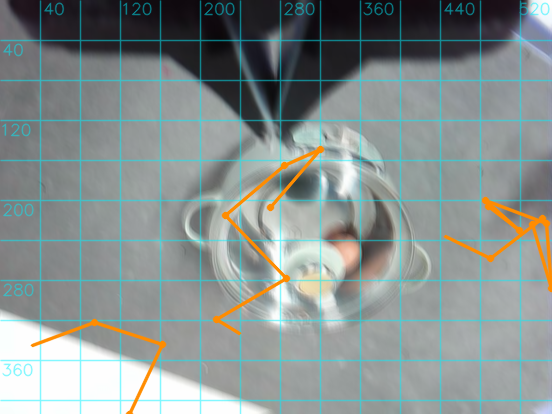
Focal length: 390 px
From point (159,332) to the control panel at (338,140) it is 0.50 m.
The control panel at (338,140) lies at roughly 0.43 m from the camera.
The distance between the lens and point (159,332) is 0.71 m.
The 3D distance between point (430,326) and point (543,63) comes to 0.45 m.
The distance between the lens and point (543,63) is 0.48 m.
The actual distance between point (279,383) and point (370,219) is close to 0.43 m.
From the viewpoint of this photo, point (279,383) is 0.78 m away.
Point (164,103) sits 0.51 m from the camera.
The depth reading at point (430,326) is 0.70 m.
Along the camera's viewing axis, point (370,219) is 0.53 m out.
